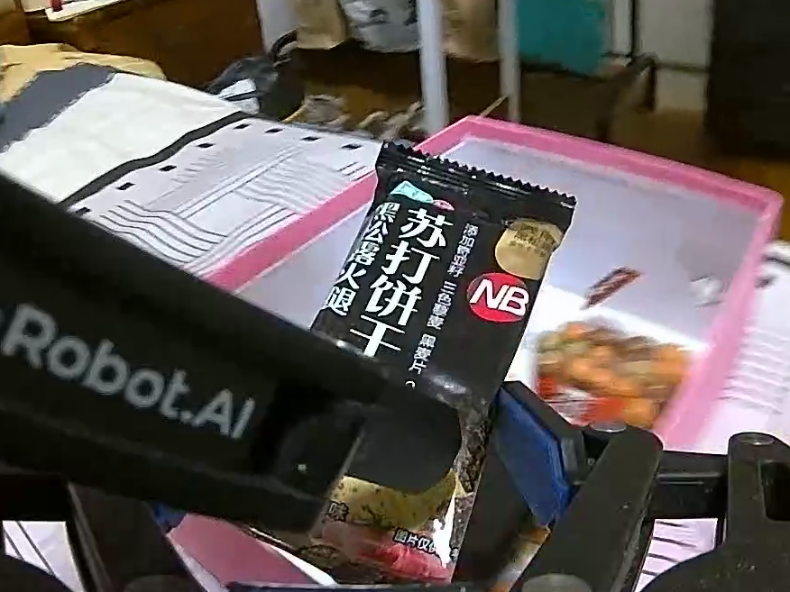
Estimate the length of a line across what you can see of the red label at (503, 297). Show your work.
Physical size ≈ 1.4 cm
Opposite edges: (468, 297), (529, 297)
Size in the image = 529 - 468 = 61 px
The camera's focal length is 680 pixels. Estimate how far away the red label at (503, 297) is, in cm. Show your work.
Distance = focal length × physical size / size in the image = 680 × 1.4 / 61 = 15.6 cm
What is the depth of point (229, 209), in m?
0.566
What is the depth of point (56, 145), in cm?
76.5
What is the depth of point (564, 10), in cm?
134.9
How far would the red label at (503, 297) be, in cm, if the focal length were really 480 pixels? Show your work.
Distance = focal length × physical size / size in the image = 480 × 1.4 / 61 = 11.0 cm
